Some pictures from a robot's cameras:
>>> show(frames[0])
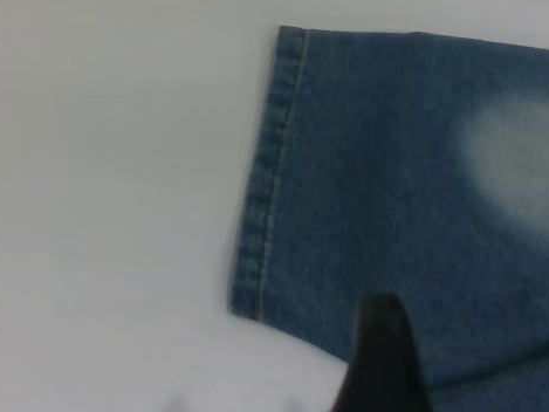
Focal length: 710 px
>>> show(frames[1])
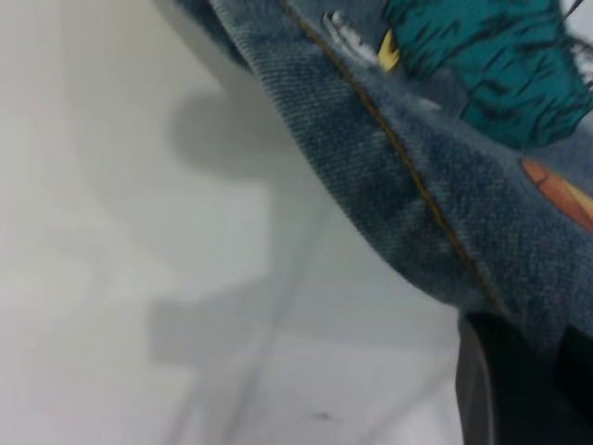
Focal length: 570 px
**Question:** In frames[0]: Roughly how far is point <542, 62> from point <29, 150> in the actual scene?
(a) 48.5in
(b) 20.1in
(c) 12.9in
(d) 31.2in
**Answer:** (c)

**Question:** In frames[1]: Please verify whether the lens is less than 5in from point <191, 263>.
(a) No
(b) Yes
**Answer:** (a)

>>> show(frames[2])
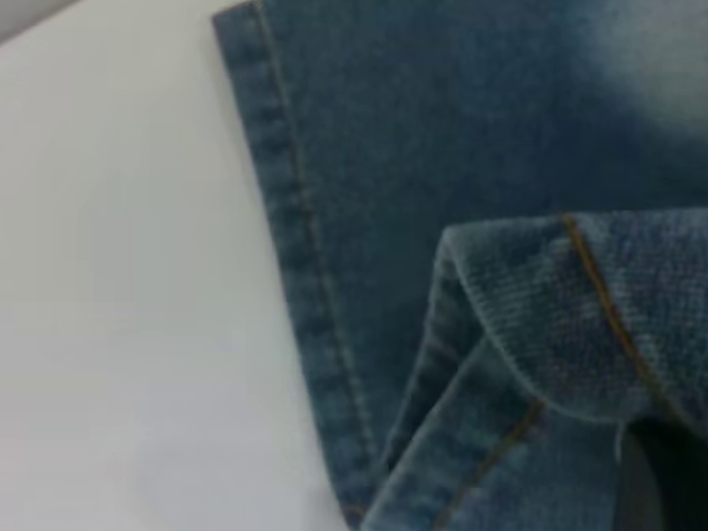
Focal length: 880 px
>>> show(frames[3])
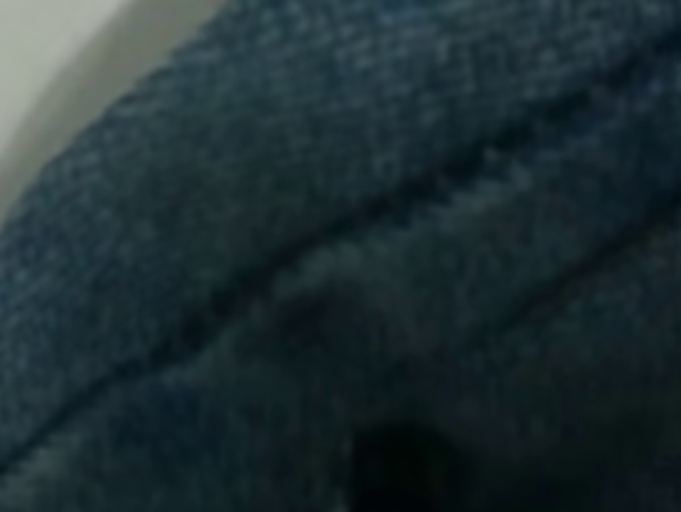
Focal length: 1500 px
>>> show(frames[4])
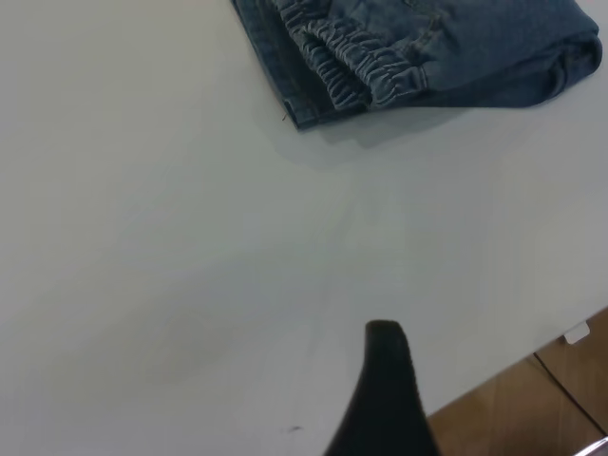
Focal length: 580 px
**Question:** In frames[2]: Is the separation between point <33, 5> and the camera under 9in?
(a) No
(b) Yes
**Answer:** (a)

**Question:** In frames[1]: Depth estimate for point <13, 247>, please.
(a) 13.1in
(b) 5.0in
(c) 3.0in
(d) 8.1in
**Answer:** (d)

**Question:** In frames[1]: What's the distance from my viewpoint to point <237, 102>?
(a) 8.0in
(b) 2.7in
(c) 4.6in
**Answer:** (a)

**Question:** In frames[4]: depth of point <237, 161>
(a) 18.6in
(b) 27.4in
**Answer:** (a)

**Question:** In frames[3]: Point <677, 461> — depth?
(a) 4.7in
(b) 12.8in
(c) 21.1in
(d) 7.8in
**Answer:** (a)

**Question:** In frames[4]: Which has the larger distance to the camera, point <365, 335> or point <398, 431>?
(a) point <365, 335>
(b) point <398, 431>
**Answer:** (a)

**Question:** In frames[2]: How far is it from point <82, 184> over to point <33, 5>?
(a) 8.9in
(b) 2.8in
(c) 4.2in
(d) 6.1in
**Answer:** (b)

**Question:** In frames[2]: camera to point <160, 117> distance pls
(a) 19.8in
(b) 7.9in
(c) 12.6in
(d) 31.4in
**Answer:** (c)

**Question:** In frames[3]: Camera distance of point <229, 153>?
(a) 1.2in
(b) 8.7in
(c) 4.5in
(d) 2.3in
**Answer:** (c)

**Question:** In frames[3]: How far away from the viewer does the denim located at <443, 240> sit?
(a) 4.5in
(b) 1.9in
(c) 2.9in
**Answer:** (a)

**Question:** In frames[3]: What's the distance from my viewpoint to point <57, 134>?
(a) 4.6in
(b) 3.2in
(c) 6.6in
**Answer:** (a)

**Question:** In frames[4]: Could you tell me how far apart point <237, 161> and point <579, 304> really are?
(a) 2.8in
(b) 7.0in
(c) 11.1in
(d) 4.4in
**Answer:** (c)

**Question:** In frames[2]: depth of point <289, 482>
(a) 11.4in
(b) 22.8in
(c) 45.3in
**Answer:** (a)

